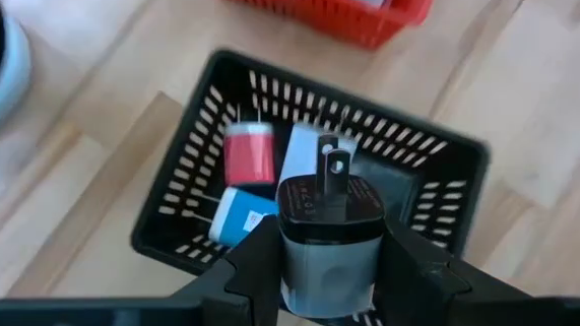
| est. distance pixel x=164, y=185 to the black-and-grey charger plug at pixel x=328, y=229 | 11.2 centimetres. |
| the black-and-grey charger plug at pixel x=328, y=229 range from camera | 8.2 centimetres. |
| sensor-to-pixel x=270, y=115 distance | 21.4 centimetres. |
